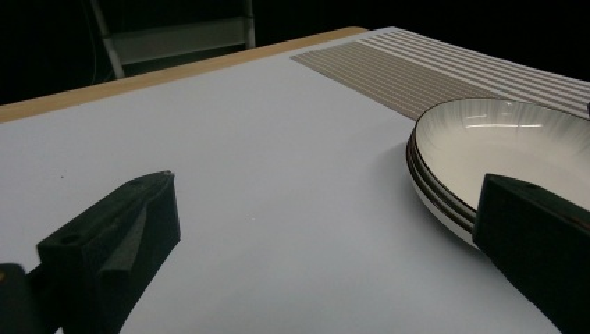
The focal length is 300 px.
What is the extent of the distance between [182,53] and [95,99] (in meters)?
1.422

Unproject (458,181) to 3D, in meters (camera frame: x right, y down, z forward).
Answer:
(0.139, 0.012, 0.255)

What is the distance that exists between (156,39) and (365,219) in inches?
65.66

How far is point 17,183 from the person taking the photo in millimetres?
253

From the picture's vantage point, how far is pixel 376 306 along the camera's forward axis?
0.183 metres

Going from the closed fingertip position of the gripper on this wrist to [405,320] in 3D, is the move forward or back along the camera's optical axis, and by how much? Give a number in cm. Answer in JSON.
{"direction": "forward", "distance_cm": 6.3}

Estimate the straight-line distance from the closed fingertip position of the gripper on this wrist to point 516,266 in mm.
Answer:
62

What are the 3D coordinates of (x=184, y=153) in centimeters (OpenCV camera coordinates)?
(-10.7, -1.3, 29.1)

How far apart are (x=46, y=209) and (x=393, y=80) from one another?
0.419 metres

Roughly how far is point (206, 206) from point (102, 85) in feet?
1.018

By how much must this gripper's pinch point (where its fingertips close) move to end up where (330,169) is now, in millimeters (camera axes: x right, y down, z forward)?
(23, -6, 167)

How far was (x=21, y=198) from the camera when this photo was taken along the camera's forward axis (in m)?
0.240

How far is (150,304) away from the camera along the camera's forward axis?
0.584ft

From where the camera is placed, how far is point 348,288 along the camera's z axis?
0.191 meters

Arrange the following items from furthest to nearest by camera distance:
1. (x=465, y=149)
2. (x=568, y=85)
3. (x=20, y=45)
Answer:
(x=20, y=45)
(x=568, y=85)
(x=465, y=149)

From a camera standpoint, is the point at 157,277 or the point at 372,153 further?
the point at 372,153

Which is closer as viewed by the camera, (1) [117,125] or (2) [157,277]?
(2) [157,277]

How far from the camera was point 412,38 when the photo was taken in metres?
0.580

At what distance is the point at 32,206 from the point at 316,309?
0.755ft

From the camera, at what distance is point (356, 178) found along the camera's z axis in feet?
0.892

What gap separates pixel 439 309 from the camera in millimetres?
183

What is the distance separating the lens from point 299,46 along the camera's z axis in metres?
0.554

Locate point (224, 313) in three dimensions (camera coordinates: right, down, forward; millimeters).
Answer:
(-41, 86, 176)

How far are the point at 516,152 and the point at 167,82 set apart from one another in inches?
16.42

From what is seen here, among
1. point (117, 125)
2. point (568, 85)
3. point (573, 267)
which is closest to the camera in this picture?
point (573, 267)

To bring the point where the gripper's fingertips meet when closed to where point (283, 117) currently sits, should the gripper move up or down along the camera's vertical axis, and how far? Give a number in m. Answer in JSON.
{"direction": "up", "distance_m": 0.064}

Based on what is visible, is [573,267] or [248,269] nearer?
[573,267]
